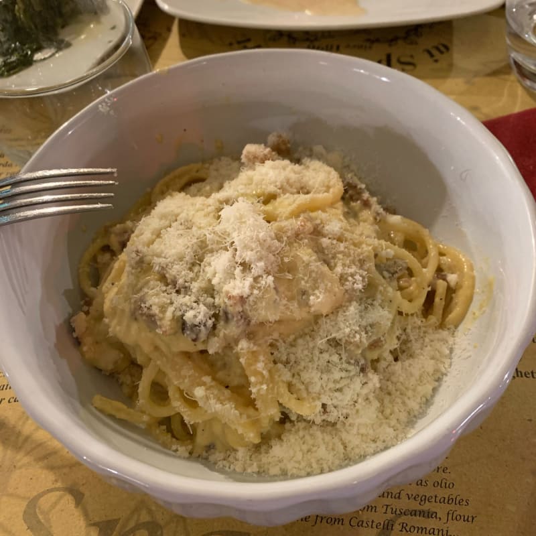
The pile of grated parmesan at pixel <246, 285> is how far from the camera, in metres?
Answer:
about 0.26m
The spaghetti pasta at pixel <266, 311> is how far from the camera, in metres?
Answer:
about 0.26m
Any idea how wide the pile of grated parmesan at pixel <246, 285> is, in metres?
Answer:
about 0.08m
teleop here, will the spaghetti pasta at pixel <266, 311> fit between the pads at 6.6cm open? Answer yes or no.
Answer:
no
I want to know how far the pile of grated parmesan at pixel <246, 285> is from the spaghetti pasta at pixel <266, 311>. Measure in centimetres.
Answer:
about 1cm
